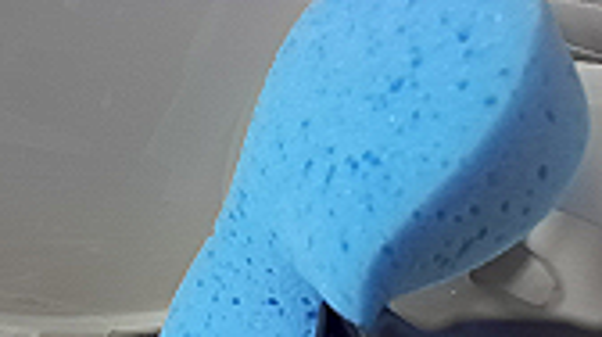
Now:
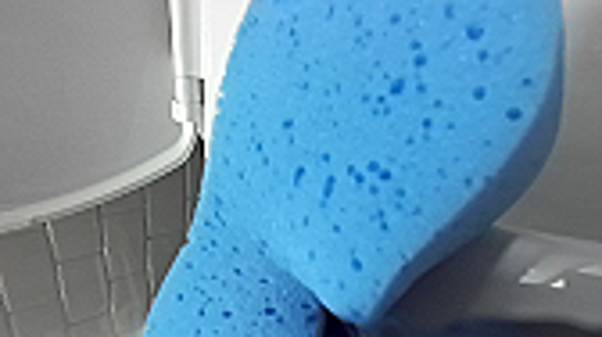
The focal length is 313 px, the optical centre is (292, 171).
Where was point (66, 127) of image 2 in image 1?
[173, 268]
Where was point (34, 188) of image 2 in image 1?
[125, 310]
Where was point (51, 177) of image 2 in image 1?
[142, 303]
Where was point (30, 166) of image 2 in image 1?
[132, 293]
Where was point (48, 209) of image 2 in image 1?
[126, 327]
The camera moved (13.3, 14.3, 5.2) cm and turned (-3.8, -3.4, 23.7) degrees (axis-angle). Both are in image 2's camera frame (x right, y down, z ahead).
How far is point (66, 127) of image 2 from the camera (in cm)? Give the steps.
In image 1: (173, 268)
Lens distortion: small
Corrected for the turn = (173, 268) rotated by (3.8, 3.4, -23.7) degrees = (238, 279)
Parallax in x = 238 − 66 = 172 px
Pixels from centre = 238 − 292 = -54 px
Depth = (focal length × move right − pixels from centre × move ahead) / parallax = (313 × 13.3 − (-54) × 5.2) / 172 = (4162.9 − (-280.8)) / 172 = 4443.7 / 172 = 25.8 cm
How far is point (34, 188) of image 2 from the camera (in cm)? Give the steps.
In image 1: (125, 310)
Lens distortion: small
Corrected for the turn = (125, 310) rotated by (3.8, 3.4, -23.7) degrees = (214, 332)
Parallax in x = 214 − 34 = 180 px
Pixels from centre = 214 − 292 = -78 px
Depth = (focal length × move right − pixels from centre × move ahead) / parallax = (313 × 13.3 − (-78) × 5.2) / 180 = (4162.9 − (-405.6)) / 180 = 4568.5 / 180 = 25.4 cm
